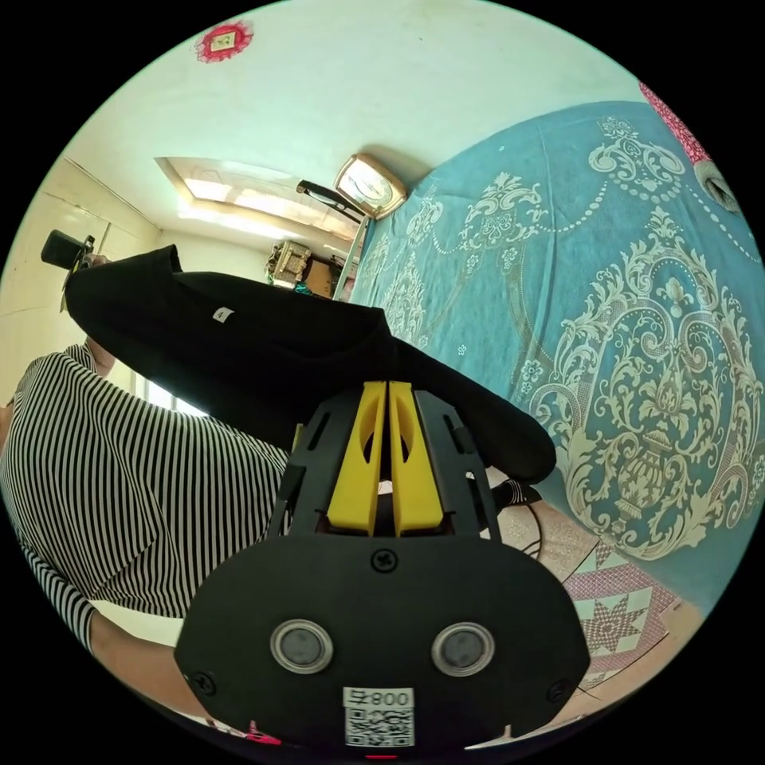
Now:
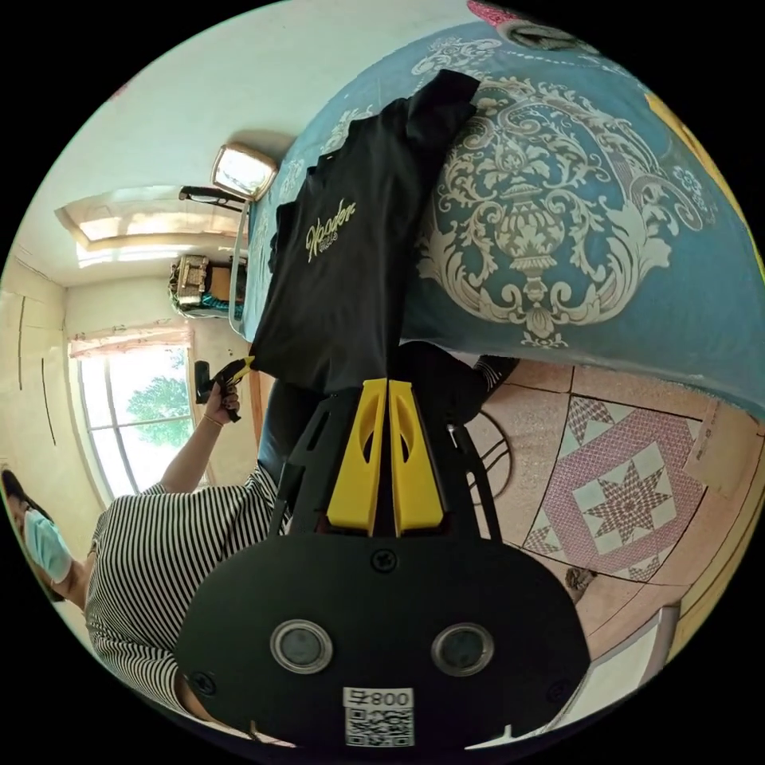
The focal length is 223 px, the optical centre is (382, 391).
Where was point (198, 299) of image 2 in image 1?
[292, 285]
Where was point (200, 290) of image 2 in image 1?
[296, 278]
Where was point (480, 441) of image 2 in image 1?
[521, 533]
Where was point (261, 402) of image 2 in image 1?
hidden
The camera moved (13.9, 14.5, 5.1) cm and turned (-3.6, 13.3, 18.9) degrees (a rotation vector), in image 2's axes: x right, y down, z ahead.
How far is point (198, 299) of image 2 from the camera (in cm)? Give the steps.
Match in image 1: (292, 285)
Lens distortion: too large to triangulate
Depth: about 178.4 cm
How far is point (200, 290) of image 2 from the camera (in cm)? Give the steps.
Match in image 1: (296, 278)
Lens distortion: too large to triangulate
Depth: about 171.7 cm
